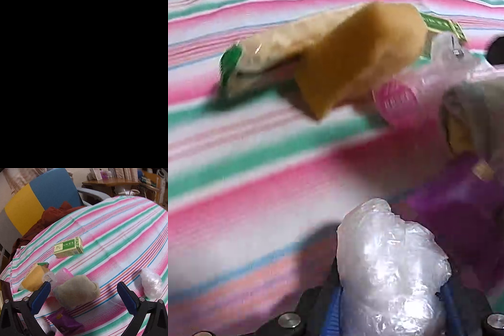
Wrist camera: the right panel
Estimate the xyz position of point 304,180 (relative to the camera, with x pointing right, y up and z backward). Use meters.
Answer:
(-0.016, -0.006, -0.151)

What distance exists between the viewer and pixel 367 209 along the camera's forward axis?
4.28 inches

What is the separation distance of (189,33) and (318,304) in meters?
0.223

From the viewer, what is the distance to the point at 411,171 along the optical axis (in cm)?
16.6

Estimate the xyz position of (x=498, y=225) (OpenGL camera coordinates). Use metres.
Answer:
(0.073, -0.026, -0.118)

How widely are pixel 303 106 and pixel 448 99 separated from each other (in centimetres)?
8.6

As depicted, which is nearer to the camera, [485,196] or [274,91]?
[485,196]

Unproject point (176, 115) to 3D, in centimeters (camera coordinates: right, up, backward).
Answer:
(-9.7, 3.2, -15.8)

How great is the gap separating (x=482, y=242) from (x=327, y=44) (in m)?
0.123

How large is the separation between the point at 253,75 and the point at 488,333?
0.150 meters

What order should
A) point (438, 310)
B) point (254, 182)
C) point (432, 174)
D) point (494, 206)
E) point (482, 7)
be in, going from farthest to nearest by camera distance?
point (482, 7), point (432, 174), point (254, 182), point (494, 206), point (438, 310)

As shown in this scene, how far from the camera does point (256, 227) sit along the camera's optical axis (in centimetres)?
13.2

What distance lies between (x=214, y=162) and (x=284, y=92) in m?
0.065

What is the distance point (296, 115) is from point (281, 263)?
88 mm

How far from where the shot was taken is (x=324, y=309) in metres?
0.083

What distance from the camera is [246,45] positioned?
131 mm

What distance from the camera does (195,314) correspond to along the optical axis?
4.04 inches

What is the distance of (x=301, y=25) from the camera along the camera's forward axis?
0.490ft

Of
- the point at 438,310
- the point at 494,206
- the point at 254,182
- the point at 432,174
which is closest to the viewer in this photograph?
the point at 438,310

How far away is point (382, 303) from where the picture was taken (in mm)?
88

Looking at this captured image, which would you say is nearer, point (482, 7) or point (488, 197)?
point (488, 197)

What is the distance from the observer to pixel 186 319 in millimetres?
100

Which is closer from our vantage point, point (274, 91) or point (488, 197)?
point (488, 197)
